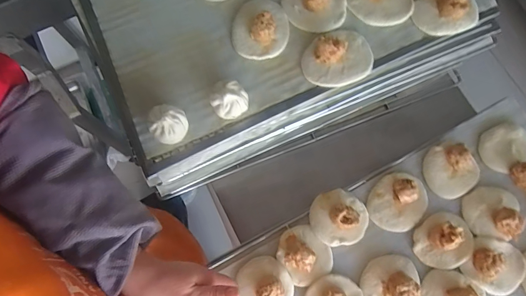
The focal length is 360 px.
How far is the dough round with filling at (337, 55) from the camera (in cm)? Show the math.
Edges: (300, 58), (373, 58)
Real size ≈ 10.8 cm
Apparent size = 373 − 300 = 73 px
Distance = focal length × real size / apparent size = 360 × 10.8 / 73 = 53.3 cm
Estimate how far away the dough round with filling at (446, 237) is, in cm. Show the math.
Edges: (412, 239), (473, 239)
Real size ≈ 9.1 cm
Apparent size = 473 − 412 = 61 px
Distance = focal length × real size / apparent size = 360 × 9.1 / 61 = 53.7 cm
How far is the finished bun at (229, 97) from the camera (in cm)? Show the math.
Edges: (229, 80), (229, 120)
Real size ≈ 5.7 cm
Apparent size = 120 − 80 = 40 px
Distance = focal length × real size / apparent size = 360 × 5.7 / 40 = 51.3 cm
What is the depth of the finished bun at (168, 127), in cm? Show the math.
Edges: (148, 124), (188, 124)
Real size ≈ 5.7 cm
Apparent size = 188 − 148 = 40 px
Distance = focal length × real size / apparent size = 360 × 5.7 / 40 = 51.3 cm
